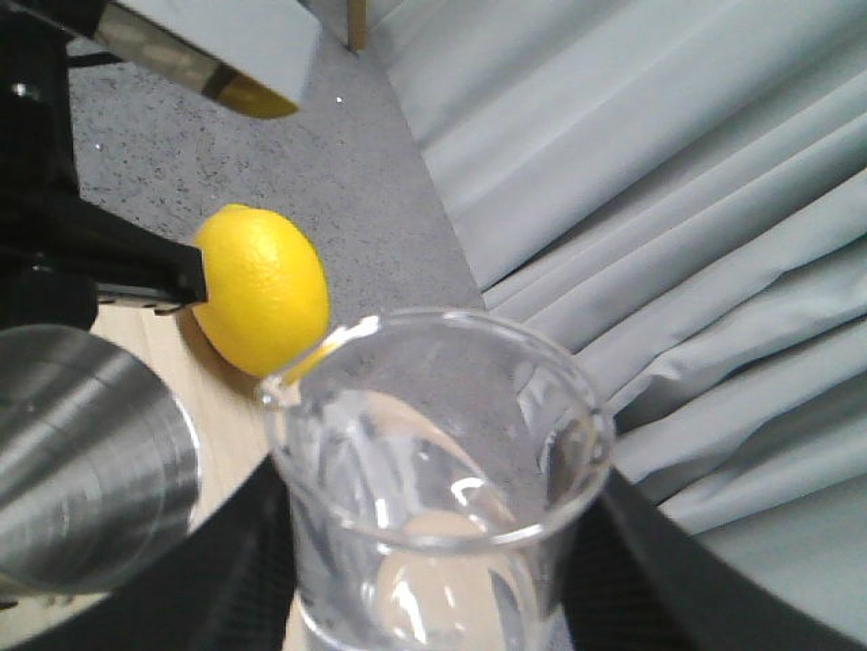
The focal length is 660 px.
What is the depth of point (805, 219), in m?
0.531
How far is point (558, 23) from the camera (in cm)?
70.9
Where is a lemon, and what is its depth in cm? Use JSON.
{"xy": [263, 315], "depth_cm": 29.8}
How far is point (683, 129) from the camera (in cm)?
61.5
